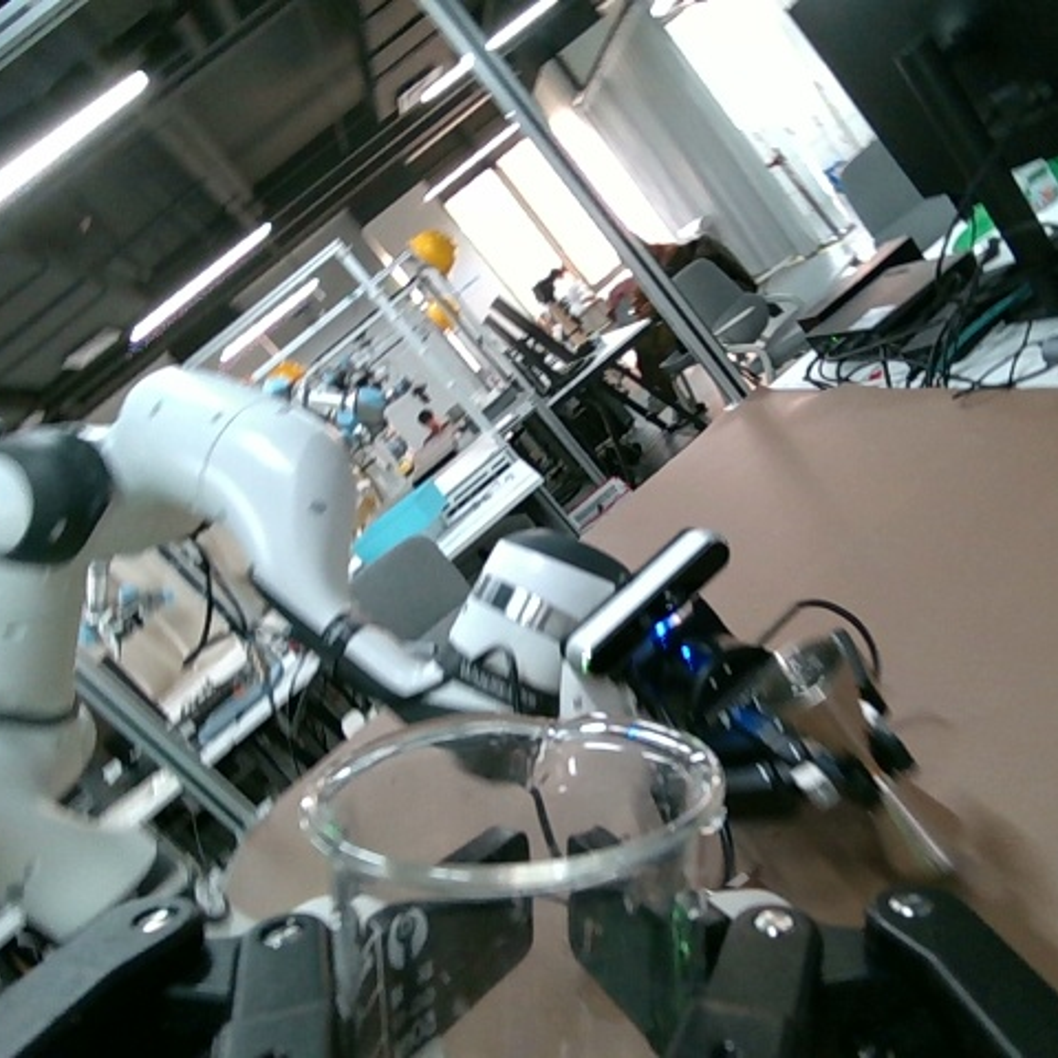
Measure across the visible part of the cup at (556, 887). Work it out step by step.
Actual span ≈ 4.9 cm
Edges: (333, 887), (702, 887)
Span in the image = 702 - 333 = 369 px
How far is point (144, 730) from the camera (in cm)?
144.0
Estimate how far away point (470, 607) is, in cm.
55.2
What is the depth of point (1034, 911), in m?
0.401
